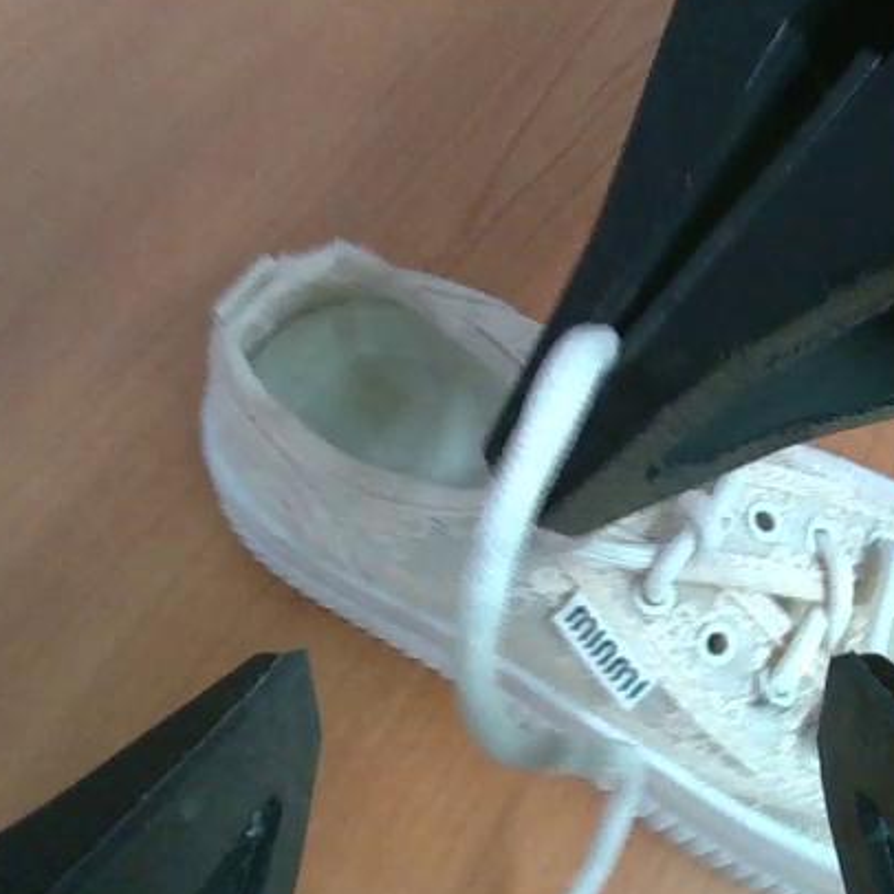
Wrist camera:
What lateral correction lines the TCP up with the small label near x=606, y=650? Reply in plain English.
Answer:
The sideways correction needed to align the end effector with the small label near x=606, y=650 is 7mm right.
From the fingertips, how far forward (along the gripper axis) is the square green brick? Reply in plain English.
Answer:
I can't tell, because I don't see any square green brick.
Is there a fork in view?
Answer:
no
